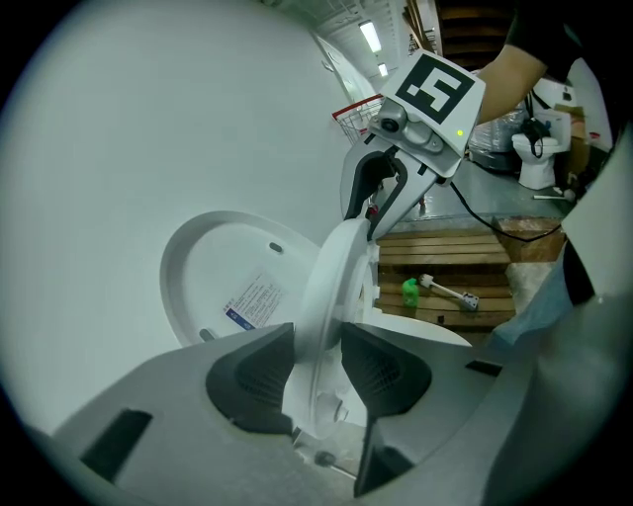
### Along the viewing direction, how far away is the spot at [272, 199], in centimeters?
Its depth is about 48 centimeters.

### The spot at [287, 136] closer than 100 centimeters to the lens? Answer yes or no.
Yes

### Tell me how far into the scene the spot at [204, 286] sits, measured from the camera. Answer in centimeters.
Estimated at 26 centimeters.

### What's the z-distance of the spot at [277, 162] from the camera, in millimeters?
494 millimeters, roughly.

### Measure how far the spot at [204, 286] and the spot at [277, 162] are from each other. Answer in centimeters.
Approximately 47 centimeters.

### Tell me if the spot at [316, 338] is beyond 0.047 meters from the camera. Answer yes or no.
Yes

